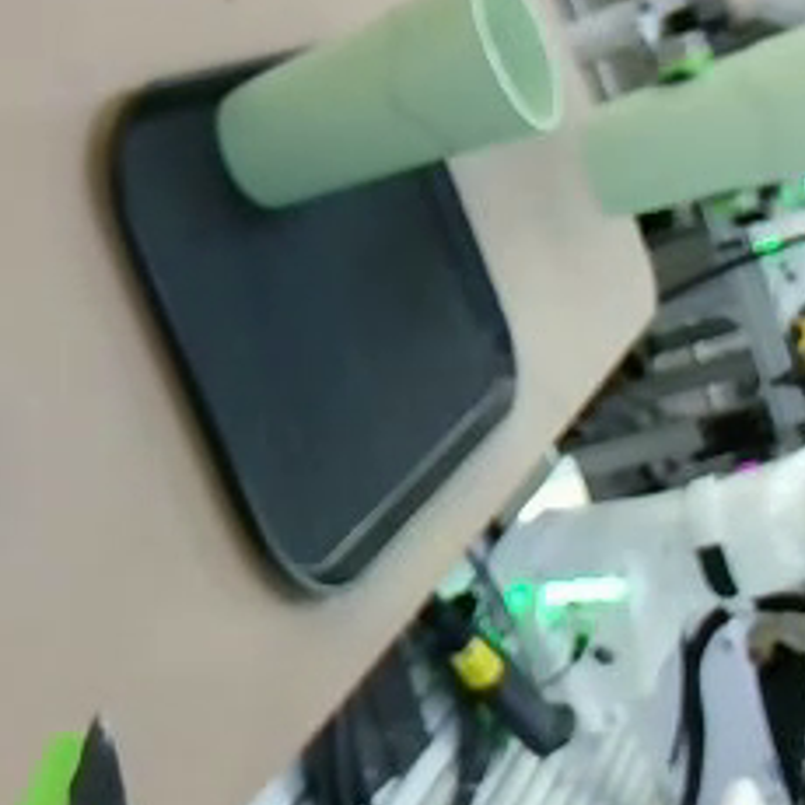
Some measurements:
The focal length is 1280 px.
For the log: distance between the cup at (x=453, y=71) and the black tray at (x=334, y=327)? 0.185 meters
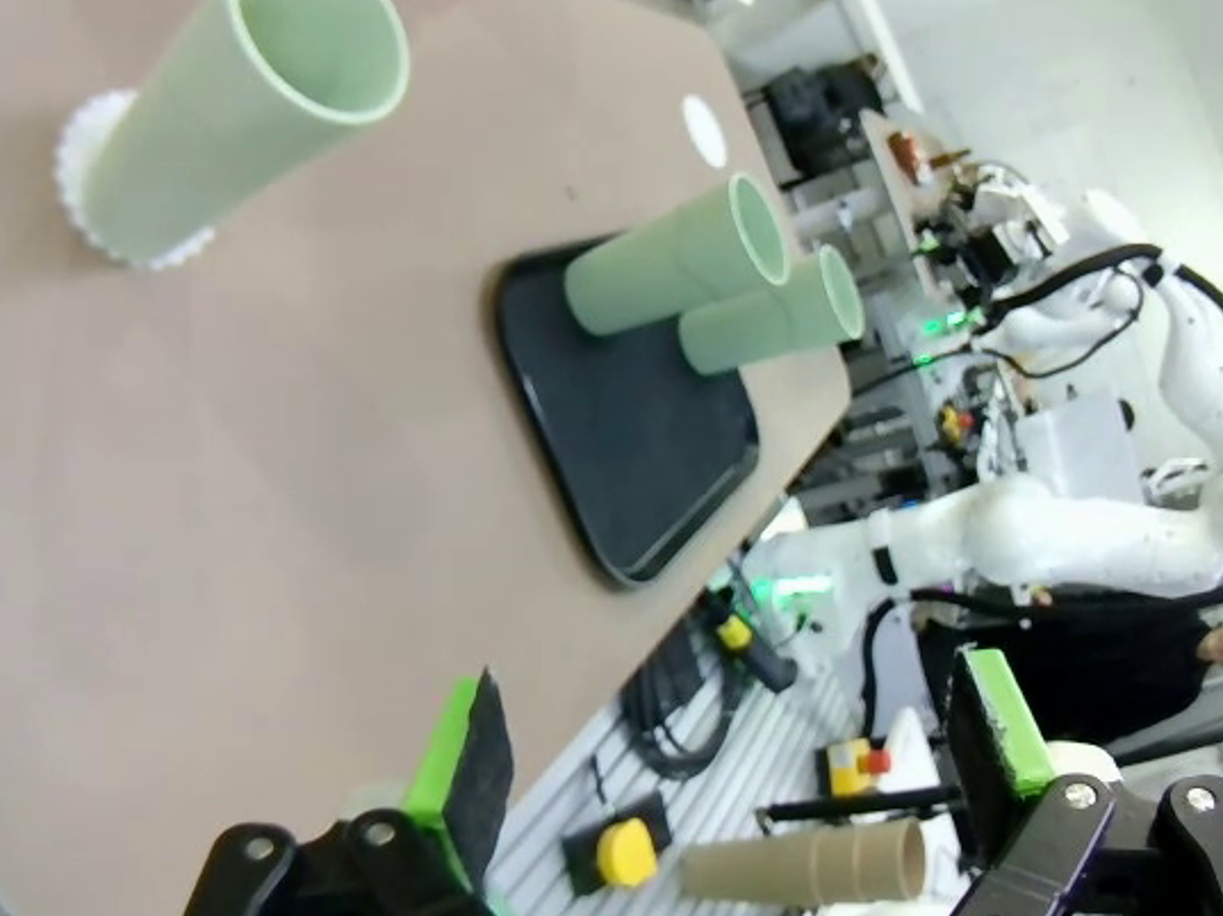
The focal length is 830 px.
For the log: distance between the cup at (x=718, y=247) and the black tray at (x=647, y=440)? 0.197 meters
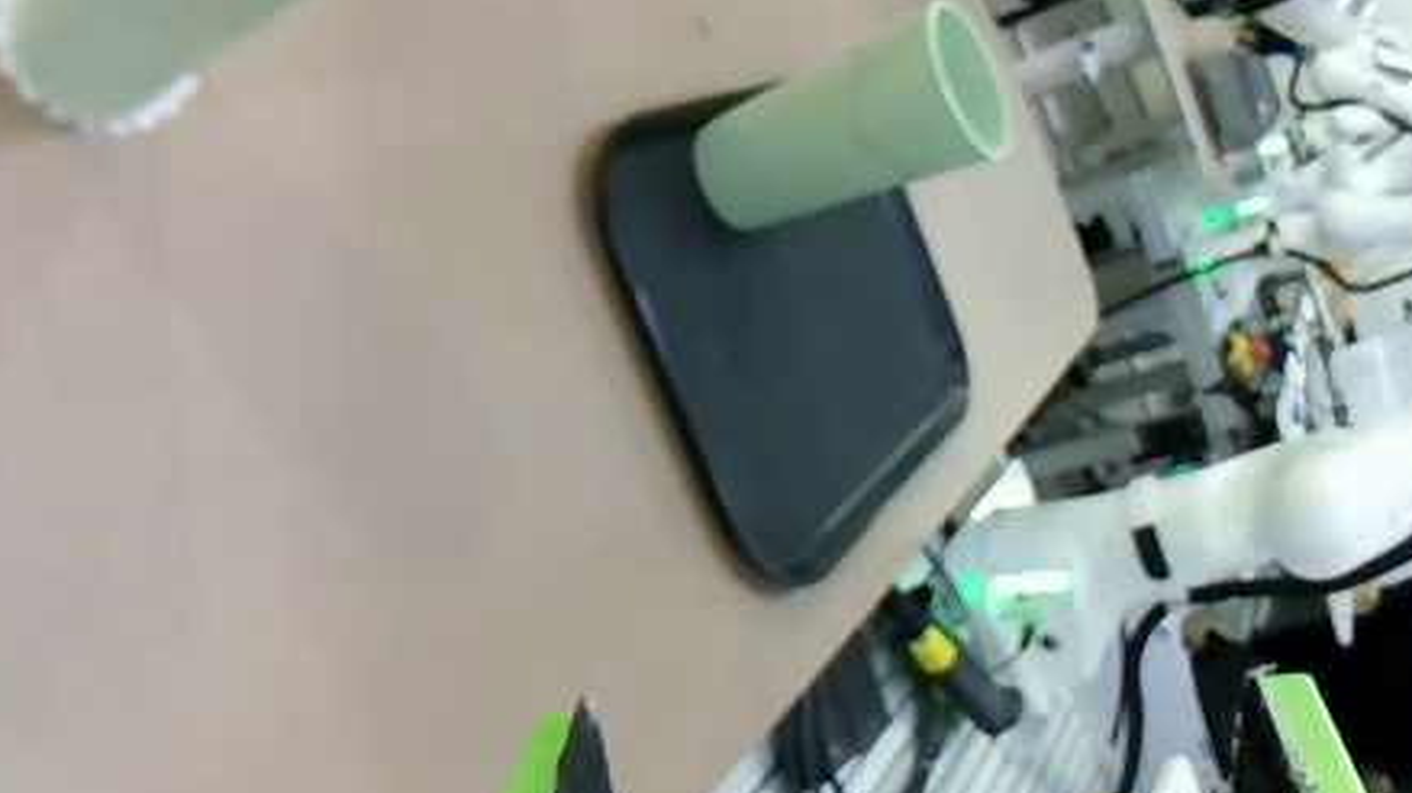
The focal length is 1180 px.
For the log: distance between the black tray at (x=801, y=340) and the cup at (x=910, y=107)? 0.184 meters
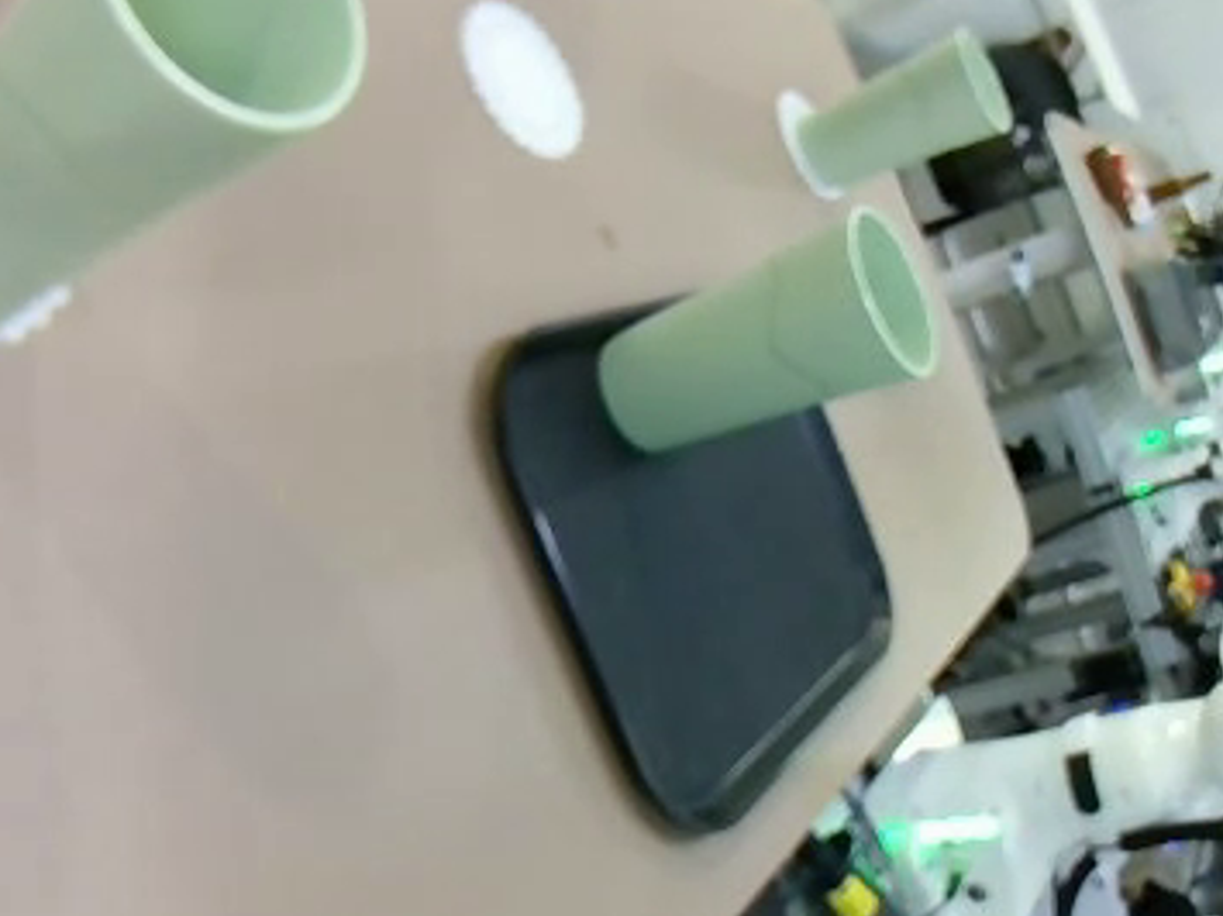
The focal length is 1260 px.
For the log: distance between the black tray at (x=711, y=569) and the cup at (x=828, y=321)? 0.183 meters
